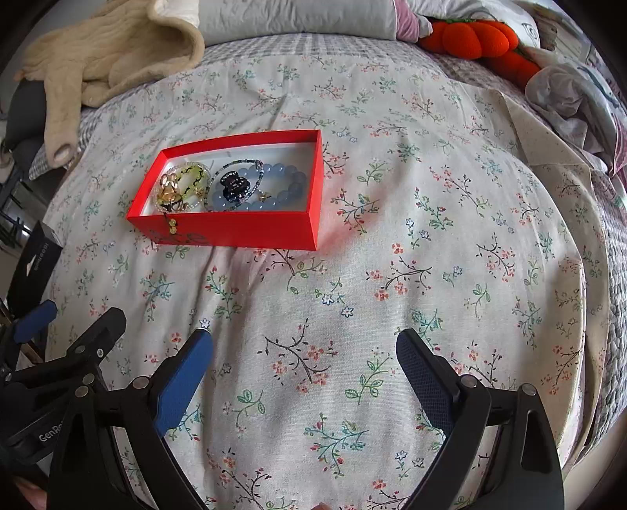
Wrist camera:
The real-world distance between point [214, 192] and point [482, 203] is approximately 28 centimeters.
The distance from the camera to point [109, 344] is 10 centimeters.
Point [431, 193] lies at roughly 22 centimeters from the camera.
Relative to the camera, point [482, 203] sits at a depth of 21 centimeters.
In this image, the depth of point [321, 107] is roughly 31 centimeters.
